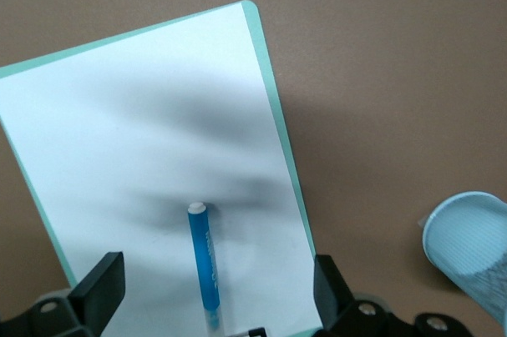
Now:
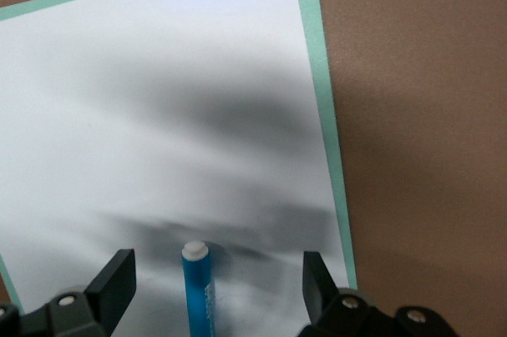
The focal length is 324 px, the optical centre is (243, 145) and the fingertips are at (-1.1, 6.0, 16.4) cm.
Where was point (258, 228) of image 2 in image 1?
[238, 193]
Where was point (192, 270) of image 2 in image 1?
[196, 223]
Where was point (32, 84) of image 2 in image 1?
[72, 105]
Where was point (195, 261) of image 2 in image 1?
[197, 214]
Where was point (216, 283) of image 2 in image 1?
[212, 231]
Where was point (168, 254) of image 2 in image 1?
[178, 214]
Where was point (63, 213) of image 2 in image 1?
[100, 192]
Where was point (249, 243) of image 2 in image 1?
[233, 202]
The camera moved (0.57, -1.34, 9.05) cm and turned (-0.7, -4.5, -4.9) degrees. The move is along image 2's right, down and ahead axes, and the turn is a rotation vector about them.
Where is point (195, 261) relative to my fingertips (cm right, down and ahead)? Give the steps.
In image 1: (197, 214)
Lens distortion: small
Corrected for the turn = (197, 214) rotated by (0.7, 4.5, 4.9) degrees = (217, 206)
Parallax in y = 206 − 261 = -55 px
Pixels from centre = 206 − 145 = 61 px
Depth = (focal length × move down − pixels from centre × move ahead) / parallax = (324 × (-1.34) − 61 × 9.05) / (-55) = (-434.16 − 552.05) / (-55) = -986.21 / (-55) = 17.9 cm
Right of the camera = (x − centre x) × depth / focal length = (195 − 243) × 17.9 / 324 = -2.7 cm
Down from the camera = (y − centre y) × depth / focal length = (261 − 145) × 17.9 / 324 = 6.4 cm
From the fingertips = (right, down, depth) − fingertips = (-2.7, 6.4, 17.9) − (-1.1, 6.0, 16.4) = (-1.6, 0.4, 1.5) cm
Between the fingers? maybe
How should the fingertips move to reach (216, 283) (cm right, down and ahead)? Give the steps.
In image 1: (212, 231)
Lens distortion: small
Corrected for the turn = (212, 231) rotated by (0.7, 4.5, 4.9) degrees = (231, 224)
Parallax in y = 224 − 283 = -59 px
Pixels from centre = 224 − 145 = 79 px
Depth = (focal length × move down − pixels from centre × move ahead) / parallax = (324 × (-1.34) − 79 × 9.05) / (-59) = (-434.16 − 714.95) / (-59) = -1149.11 / (-59) = 19.5 cm
Right of the camera = (x − centre x) × depth / focal length = (216 − 243) × 19.5 / 324 = -1.6 cm
Down from the camera = (y − centre y) × depth / focal length = (283 − 145) × 19.5 / 324 = 8.3 cm
From the fingertips = (right, down, depth) − fingertips = (-1.6, 8.3, 19.5) − (-1.1, 6.0, 16.4) = (-0.5, 2.3, 3.1) cm
Between the fingers? no
